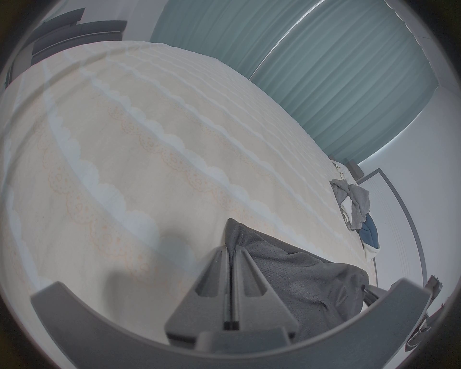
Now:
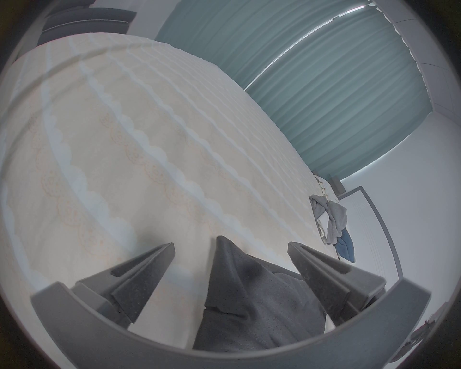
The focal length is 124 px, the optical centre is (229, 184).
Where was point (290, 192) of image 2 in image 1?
[312, 177]
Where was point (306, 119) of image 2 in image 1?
[317, 102]
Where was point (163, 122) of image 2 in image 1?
[175, 111]
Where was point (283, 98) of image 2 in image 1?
[290, 84]
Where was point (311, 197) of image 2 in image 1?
[332, 182]
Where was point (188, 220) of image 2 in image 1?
[215, 208]
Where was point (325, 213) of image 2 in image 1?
[347, 198]
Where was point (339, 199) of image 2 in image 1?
[358, 183]
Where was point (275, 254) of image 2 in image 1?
[305, 241]
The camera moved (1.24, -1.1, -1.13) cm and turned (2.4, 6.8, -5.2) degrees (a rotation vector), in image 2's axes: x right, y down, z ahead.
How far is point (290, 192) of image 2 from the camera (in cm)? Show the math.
In image 1: (312, 177)
Lens distortion: too large to triangulate
Depth by eye ≈ 34.2 cm
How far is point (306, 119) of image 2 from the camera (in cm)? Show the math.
In image 1: (317, 102)
Lens distortion: too large to triangulate
Depth by eye ≈ 113.8 cm
